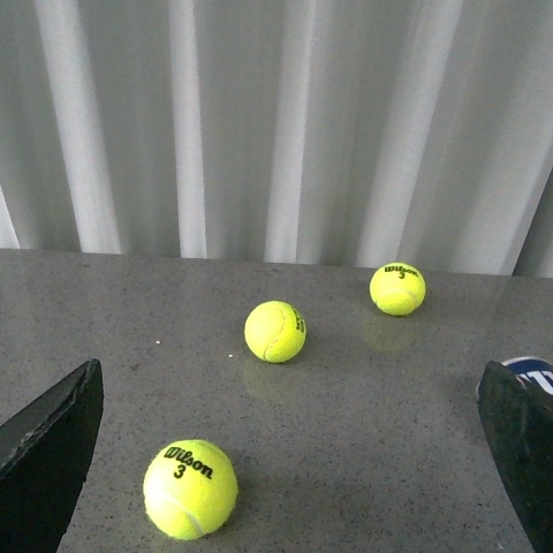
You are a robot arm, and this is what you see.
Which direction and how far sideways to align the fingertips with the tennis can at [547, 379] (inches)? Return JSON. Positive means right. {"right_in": 10.0}
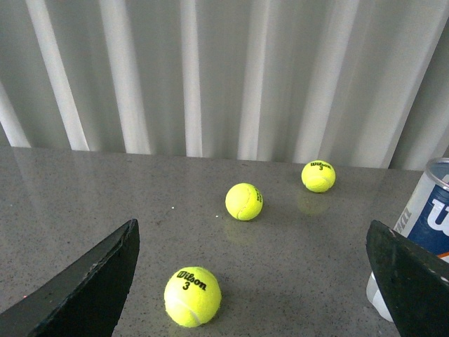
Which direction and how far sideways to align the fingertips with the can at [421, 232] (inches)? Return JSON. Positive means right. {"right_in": 7.7}
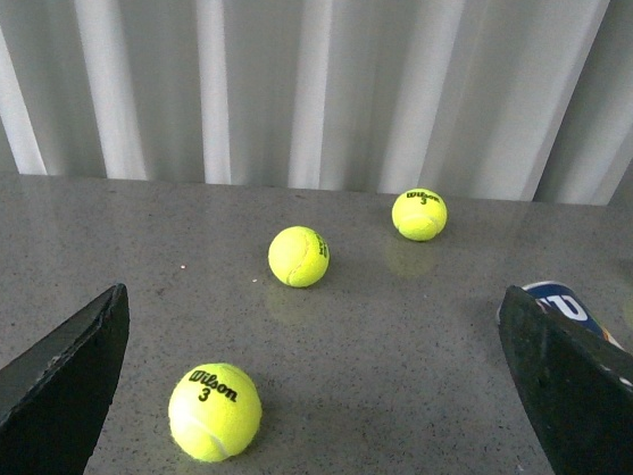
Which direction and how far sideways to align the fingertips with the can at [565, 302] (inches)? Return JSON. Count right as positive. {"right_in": 10.1}
